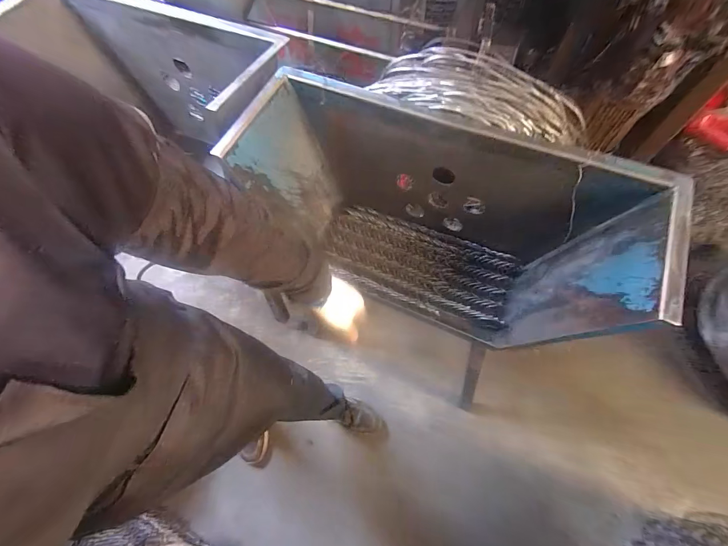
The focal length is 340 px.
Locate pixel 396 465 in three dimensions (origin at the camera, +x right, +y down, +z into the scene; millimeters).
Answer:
(112, 658, 1156)

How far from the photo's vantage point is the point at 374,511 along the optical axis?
3.662 ft

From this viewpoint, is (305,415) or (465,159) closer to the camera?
(465,159)

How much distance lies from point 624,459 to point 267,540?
46.73 inches

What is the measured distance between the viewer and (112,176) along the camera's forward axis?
204mm

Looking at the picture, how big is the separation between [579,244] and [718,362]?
105.5cm

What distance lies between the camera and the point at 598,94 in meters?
0.937

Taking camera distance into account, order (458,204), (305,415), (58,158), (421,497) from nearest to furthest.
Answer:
(58,158)
(458,204)
(305,415)
(421,497)

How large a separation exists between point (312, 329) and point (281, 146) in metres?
0.821

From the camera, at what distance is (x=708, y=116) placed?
1.023 meters

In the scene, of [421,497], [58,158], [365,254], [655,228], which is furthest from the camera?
[421,497]

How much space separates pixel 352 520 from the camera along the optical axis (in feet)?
3.641

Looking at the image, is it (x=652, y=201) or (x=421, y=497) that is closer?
(x=652, y=201)

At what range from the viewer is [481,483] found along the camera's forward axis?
1098mm

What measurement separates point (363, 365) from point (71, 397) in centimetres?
115.5

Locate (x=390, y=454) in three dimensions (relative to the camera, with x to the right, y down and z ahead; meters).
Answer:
(0.092, 0.629, 1.170)

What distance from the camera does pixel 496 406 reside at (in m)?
1.246

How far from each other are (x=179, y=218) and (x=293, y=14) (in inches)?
51.83

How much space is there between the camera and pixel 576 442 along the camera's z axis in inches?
45.94

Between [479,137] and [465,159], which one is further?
[465,159]

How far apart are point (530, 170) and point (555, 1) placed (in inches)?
26.37

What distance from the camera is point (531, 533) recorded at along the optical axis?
1011mm

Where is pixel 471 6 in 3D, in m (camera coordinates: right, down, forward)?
(0.322, -0.796, 1.010)
